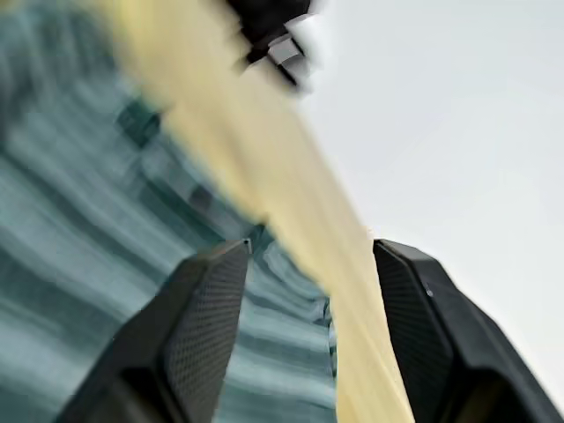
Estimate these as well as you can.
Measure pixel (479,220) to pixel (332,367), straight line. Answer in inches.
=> 20.0in
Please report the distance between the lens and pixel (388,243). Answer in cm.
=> 9.2cm
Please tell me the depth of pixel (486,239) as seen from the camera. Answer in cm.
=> 58.7cm
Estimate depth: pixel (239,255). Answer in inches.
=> 3.6in
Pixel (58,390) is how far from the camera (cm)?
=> 13.2cm
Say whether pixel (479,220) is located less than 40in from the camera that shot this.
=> Yes
